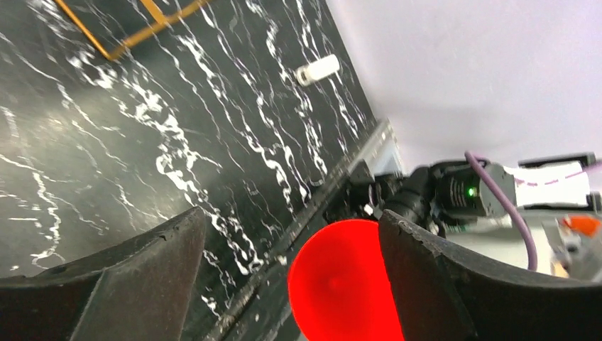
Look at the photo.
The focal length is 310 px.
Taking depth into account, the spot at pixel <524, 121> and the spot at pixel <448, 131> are 16 cm apart.
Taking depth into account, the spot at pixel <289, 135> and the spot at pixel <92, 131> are 31 cm apart.
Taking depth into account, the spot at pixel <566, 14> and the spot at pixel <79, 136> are 77 cm apart.
